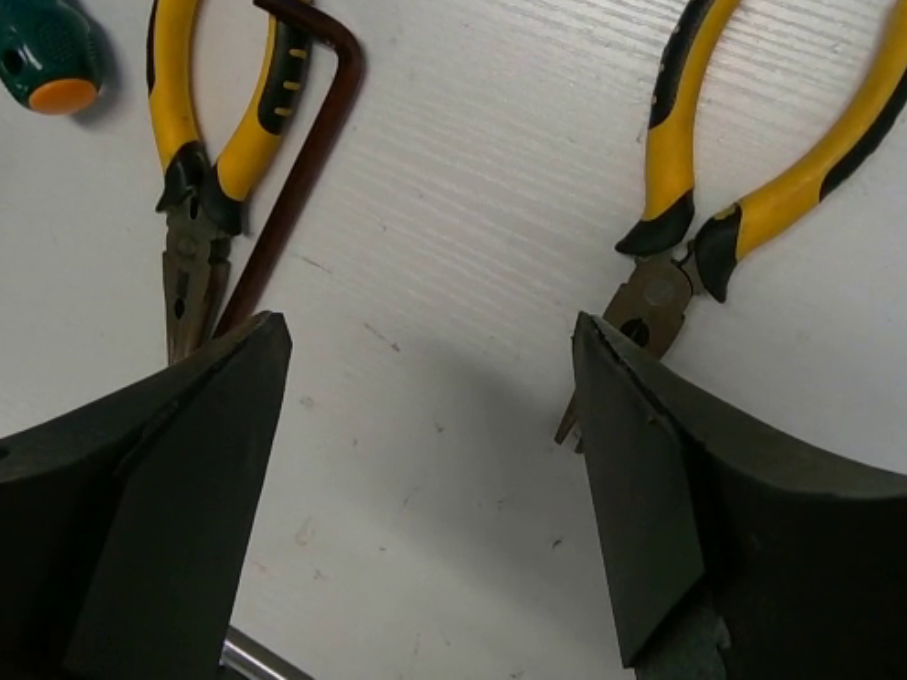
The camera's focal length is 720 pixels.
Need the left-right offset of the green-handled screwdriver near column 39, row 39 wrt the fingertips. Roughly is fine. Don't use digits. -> Left thirteen centimetres
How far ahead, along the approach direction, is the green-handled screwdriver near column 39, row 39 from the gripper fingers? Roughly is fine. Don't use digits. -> Twelve centimetres
